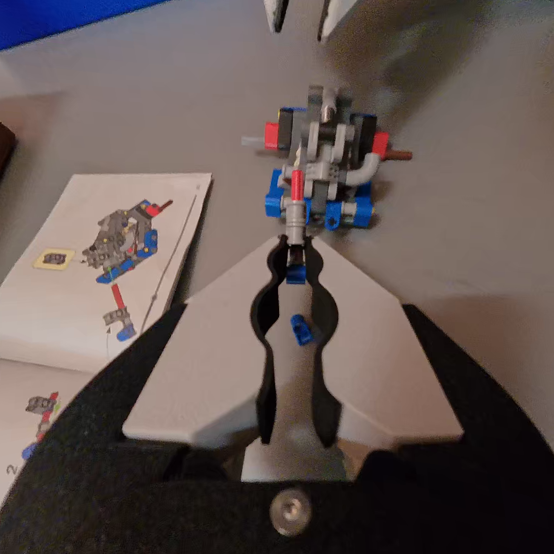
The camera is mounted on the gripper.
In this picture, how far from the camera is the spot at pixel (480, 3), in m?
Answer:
0.237 m.
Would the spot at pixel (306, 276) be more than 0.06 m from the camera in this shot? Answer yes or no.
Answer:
Yes.
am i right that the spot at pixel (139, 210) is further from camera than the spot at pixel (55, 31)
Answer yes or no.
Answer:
No.
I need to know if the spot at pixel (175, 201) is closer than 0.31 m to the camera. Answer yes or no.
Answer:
Yes.
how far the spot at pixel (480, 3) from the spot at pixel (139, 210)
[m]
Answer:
0.279 m.
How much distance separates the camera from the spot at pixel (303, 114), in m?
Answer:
0.194 m.
